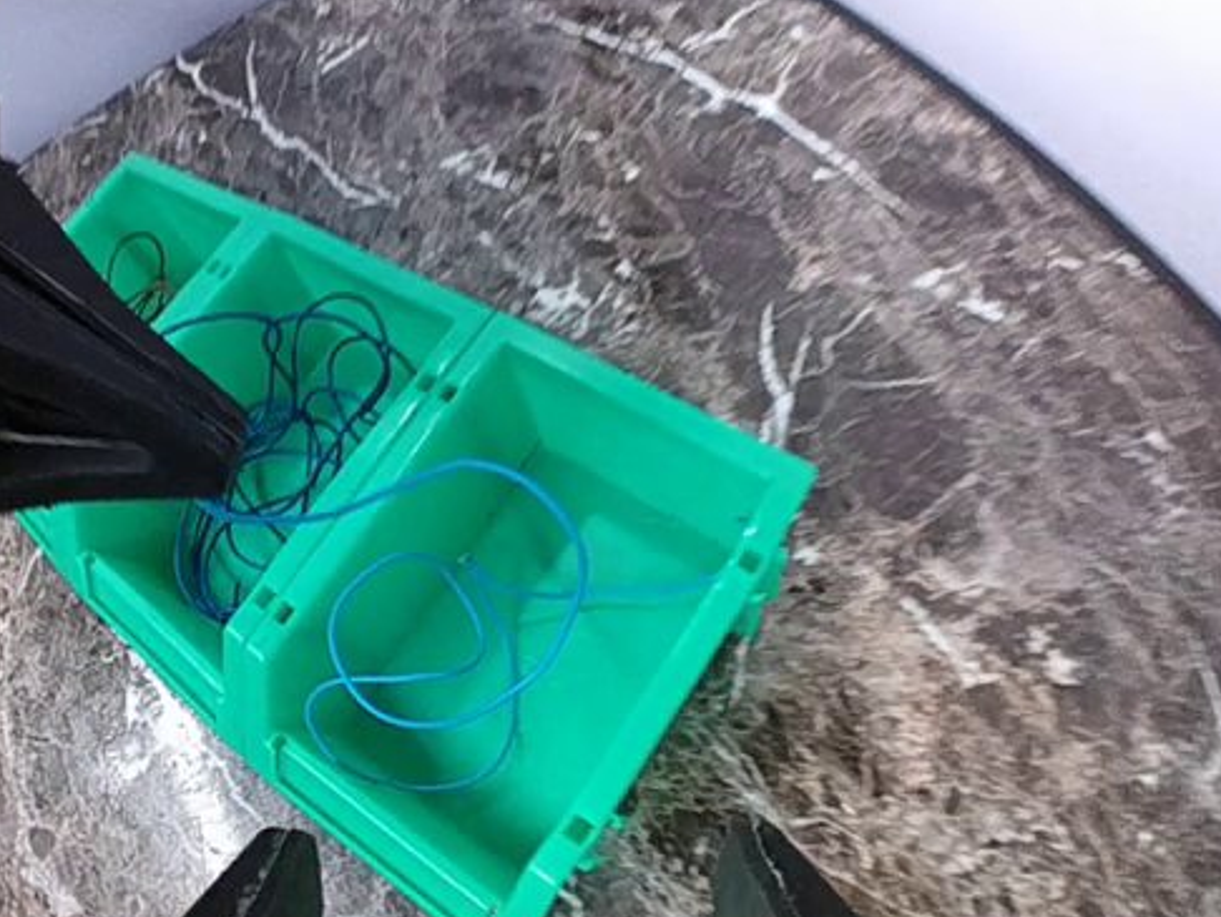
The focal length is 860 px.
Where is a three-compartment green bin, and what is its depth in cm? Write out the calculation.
Pixel: (679, 501)
Opposite edges: (246, 761), (475, 302)
Span in the image = √((475 - 246)² + (761 - 302)²) = 513 px
Real span ≈ 18.1 cm
Depth = focal length · real span / span in the image = 860 · 18.1 / 513 = 30.3 cm
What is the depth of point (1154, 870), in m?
0.222
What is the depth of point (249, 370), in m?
0.359
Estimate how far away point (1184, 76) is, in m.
0.277
